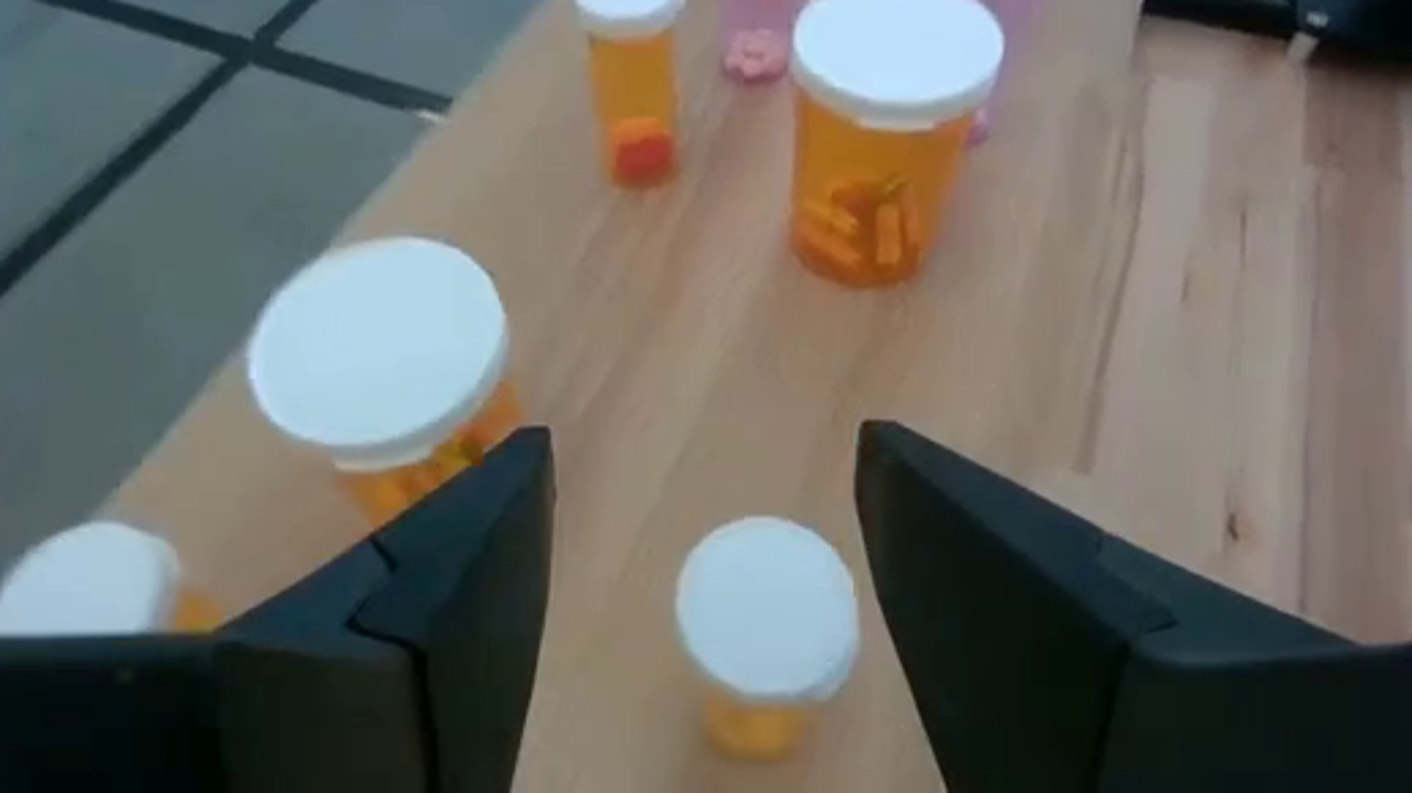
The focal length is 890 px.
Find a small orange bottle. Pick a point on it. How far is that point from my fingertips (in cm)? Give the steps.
Where the fingertips would meet: at (704, 465), depth ≈ 11.0 cm
Small orange bottle: at (767, 630), depth ≈ 12.7 cm
Forward = object depth - fingertip depth = 12.7 - 11.0 = 1.7 cm
Right of the fingertips ≈ 1.1 cm
Down from the fingertips ≈ 2.7 cm
Total distance = √(forward² + right² + down²) = √(1.7² + 1.1² + 2.7²) = 3.4 cm
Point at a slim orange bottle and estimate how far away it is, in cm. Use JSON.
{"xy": [631, 61], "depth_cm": 23.0}
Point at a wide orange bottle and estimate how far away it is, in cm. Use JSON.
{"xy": [892, 121], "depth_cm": 18.9}
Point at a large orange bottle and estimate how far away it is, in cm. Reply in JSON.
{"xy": [385, 377], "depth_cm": 15.2}
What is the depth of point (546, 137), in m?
0.283
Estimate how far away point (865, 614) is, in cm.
18.5
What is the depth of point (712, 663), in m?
0.125
